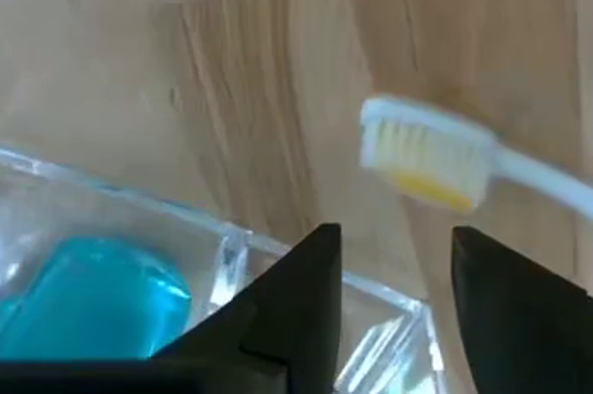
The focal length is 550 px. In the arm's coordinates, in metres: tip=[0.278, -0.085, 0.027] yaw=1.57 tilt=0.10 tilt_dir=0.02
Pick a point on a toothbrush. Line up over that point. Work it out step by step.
Toothbrush: pixel (437, 155)
Spot straight below the gripper: (389, 189)
Error right in the image: about 0.011 m
Error up in the image: about 0.010 m
Image right, in the arm's axes = (cos(yaw), sin(yaw)) = (cos(1.57), sin(1.57)) = (0.001, 1.000)
Image up, in the arm's axes = (-sin(yaw), cos(yaw)) = (-1.000, 0.001)
Move = error right * image right + error up * image up = 0.011 * (0.001, 1.000) + 0.010 * (-1.000, 0.001) = (-0.010, 0.011) m
Target = tip + move = (0.278, -0.085) + (-0.010, 0.011) = (0.268, -0.074) m
Length of the move = sqrt((-0.010)^2 + 0.011^2) = 0.015 m
Already lined up (within 0.02 m)? 0.015 < 0.02, so yes
